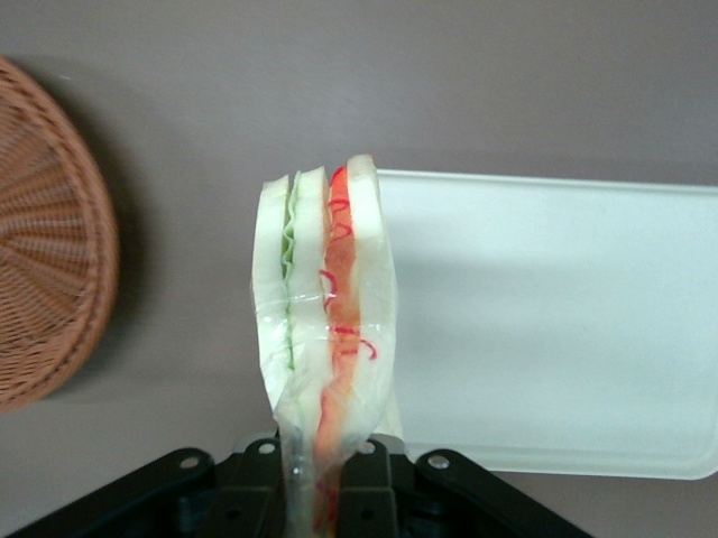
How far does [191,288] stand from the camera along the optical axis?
0.376 metres

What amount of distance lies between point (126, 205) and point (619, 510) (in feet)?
1.746

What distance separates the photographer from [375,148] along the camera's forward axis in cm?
35.1

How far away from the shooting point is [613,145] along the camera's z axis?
347mm

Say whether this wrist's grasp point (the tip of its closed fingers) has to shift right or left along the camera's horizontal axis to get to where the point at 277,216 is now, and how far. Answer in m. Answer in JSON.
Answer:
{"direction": "left", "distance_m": 0.019}

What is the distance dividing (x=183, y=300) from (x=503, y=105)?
31.2 cm

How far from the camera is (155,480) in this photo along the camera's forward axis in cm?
10.2

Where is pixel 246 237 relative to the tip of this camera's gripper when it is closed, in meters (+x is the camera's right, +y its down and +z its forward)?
(-0.085, -0.084, 0.203)

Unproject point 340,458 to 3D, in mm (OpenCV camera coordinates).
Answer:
(-6, 48, 114)

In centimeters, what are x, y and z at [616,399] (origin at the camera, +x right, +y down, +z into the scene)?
(23.1, 11.3, 39.2)

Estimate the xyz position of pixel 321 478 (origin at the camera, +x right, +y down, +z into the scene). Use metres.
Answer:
(-0.011, 0.053, 0.113)

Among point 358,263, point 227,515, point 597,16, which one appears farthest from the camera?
point 597,16

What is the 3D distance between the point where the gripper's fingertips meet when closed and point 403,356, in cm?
22.8

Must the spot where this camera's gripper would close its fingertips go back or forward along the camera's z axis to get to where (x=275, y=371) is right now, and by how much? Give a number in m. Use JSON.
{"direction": "back", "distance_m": 0.030}

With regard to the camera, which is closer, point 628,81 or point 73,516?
point 73,516

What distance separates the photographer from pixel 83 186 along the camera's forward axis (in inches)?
11.83

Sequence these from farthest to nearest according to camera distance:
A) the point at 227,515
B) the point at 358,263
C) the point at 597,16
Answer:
the point at 597,16 → the point at 358,263 → the point at 227,515

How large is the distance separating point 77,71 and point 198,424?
314 mm

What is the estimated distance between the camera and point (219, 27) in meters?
0.333

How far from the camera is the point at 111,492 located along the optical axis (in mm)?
98

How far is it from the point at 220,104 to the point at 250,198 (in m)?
0.077

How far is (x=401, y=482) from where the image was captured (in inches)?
4.28

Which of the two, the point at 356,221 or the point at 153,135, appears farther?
the point at 153,135

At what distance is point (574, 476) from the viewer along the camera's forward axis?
410mm

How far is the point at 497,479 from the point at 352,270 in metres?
0.073

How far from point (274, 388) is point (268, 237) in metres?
0.056
